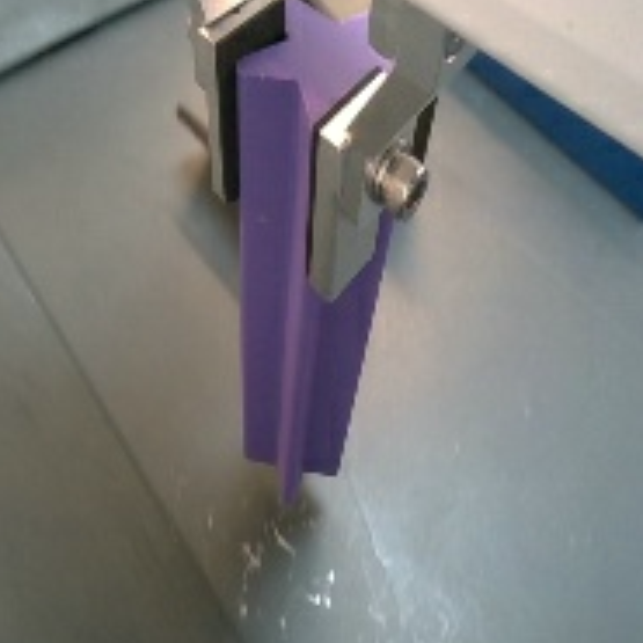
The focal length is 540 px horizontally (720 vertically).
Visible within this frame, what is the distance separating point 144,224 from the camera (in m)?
0.335

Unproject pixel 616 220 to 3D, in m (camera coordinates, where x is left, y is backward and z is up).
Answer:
(-0.187, -0.365, 0.048)

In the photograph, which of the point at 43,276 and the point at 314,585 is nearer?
the point at 314,585

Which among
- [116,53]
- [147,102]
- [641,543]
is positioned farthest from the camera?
[116,53]

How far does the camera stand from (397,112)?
10.7 cm

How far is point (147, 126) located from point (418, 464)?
257 millimetres

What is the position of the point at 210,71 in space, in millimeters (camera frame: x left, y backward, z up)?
(27, -128, 45)

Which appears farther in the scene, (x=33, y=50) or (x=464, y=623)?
(x=33, y=50)

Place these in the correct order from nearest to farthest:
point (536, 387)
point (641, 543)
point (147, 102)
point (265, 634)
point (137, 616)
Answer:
point (137, 616)
point (265, 634)
point (641, 543)
point (536, 387)
point (147, 102)

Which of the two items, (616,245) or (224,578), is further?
(616,245)

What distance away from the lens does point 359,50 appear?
140 millimetres

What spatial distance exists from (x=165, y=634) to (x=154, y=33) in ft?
1.205

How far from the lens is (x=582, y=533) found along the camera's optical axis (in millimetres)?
264

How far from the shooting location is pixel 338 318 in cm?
16.9

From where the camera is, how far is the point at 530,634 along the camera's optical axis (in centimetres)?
24.0

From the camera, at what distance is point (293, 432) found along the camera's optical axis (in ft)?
0.648

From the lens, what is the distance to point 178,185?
1.160 ft

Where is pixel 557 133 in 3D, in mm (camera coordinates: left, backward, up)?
(-163, -394, 98)

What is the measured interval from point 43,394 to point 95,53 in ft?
0.861

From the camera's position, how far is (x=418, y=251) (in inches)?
13.38

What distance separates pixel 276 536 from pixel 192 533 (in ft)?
0.127

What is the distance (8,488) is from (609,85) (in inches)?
8.18

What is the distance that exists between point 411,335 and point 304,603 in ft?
0.416
